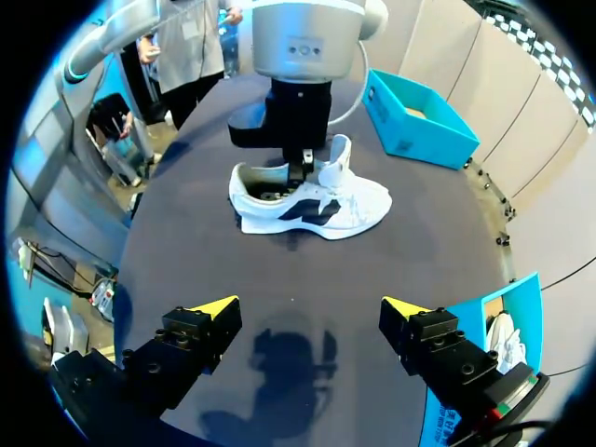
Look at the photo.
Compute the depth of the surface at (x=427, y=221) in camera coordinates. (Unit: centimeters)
39.6

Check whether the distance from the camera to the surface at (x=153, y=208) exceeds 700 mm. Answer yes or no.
No

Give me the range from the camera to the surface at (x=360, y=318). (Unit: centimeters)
29.4

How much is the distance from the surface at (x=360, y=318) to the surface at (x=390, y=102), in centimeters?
52.4

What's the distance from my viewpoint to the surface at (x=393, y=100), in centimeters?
40.5

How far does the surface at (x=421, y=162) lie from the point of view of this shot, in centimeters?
49.2

